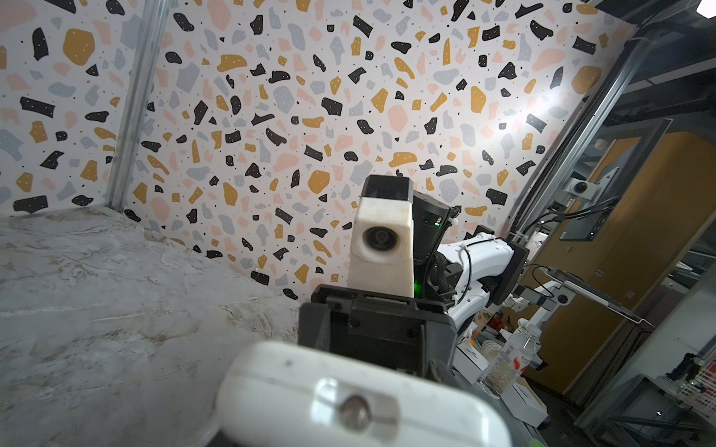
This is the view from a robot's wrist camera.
- The spot at pixel x=514, y=28 and the spot at pixel x=438, y=357: which is further from the camera?
- the spot at pixel x=514, y=28
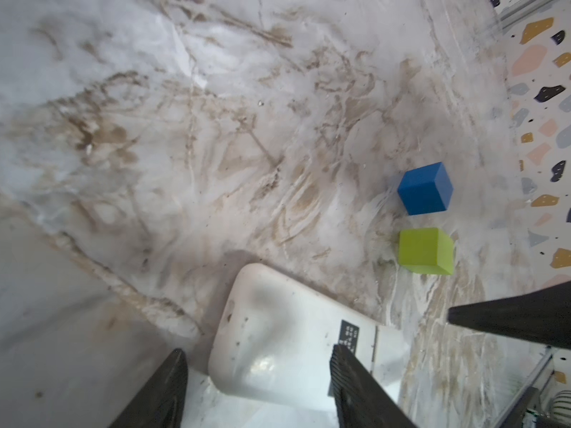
- The spot at pixel x=295, y=195 and the spot at pixel x=513, y=353: which is further from the camera?
- the spot at pixel x=513, y=353
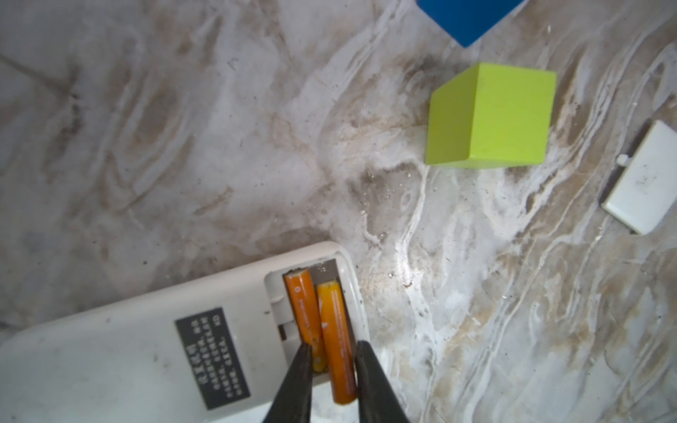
- The spot at pixel x=230, y=306 and the spot at pixel x=580, y=160: which is further from the camera?
- the spot at pixel x=580, y=160
